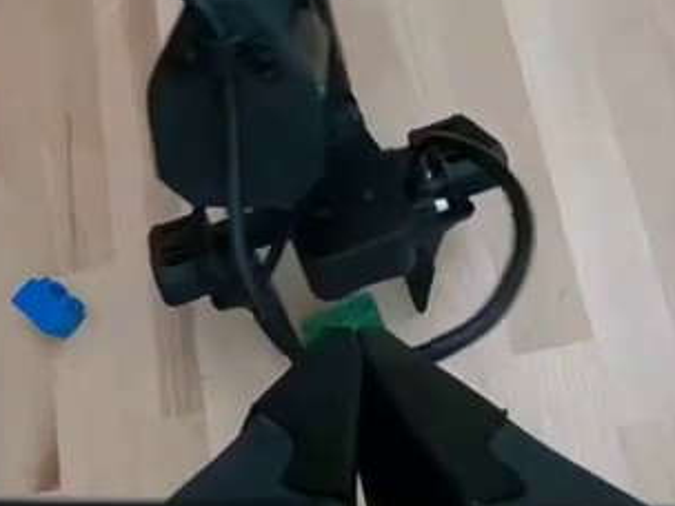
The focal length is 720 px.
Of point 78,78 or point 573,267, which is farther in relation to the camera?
point 78,78

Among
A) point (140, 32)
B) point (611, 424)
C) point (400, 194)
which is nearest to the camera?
point (400, 194)

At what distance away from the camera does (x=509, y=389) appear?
43.0cm

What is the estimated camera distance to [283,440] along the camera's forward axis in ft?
0.224

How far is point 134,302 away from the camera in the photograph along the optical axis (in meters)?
0.451

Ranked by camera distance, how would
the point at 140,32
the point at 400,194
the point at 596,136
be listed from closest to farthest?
the point at 400,194 < the point at 596,136 < the point at 140,32

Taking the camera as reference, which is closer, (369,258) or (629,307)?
(369,258)

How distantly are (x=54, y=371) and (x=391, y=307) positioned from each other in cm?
21.5

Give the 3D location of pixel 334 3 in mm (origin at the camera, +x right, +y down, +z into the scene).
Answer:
(-3, -172, 490)

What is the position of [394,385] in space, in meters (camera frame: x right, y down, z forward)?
(0.006, 0.015, 0.084)

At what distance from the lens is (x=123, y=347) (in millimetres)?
446

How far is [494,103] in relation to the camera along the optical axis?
0.470m

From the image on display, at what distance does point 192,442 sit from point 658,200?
319mm

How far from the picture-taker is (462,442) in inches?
2.76

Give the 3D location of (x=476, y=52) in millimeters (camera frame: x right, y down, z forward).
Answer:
(91, -133, 478)

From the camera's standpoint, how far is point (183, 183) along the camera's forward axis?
9.89 inches

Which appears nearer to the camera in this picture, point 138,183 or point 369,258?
point 369,258

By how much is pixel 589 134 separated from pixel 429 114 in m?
0.101

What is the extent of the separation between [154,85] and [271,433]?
7.32 inches

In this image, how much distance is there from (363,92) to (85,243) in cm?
20.8

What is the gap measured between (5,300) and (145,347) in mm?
101

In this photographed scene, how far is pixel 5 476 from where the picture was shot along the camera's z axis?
1.414ft

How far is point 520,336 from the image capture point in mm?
436
